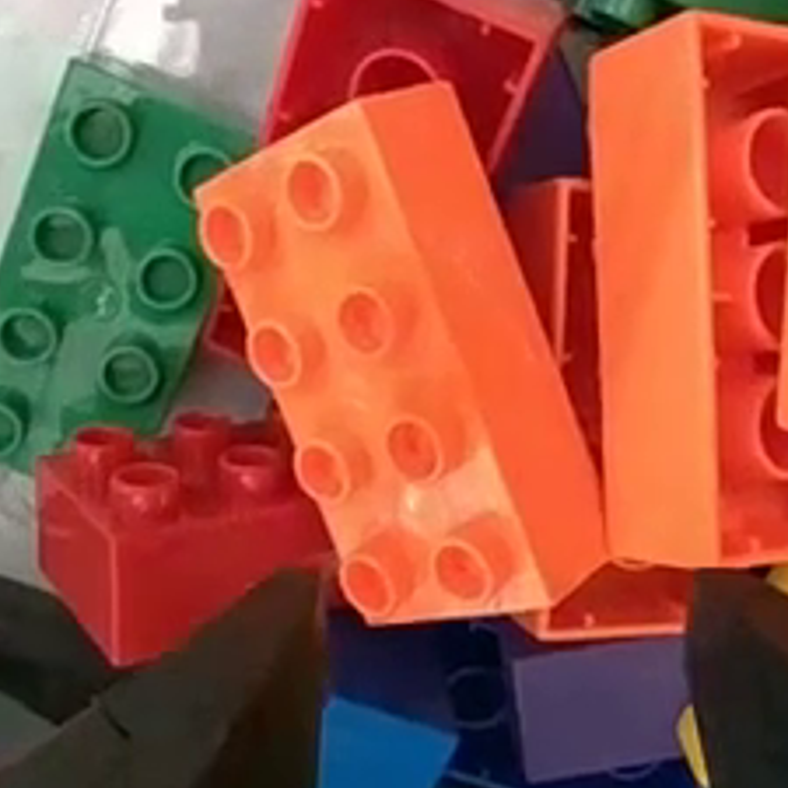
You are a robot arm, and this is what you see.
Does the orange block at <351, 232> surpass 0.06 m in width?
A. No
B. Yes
A.
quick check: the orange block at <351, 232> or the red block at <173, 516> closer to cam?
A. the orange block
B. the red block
A.
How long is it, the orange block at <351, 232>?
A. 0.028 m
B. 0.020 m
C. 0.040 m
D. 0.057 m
D.
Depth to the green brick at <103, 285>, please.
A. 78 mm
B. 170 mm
B.
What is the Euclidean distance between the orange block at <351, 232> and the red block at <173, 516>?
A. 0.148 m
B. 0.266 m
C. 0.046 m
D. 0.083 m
C.
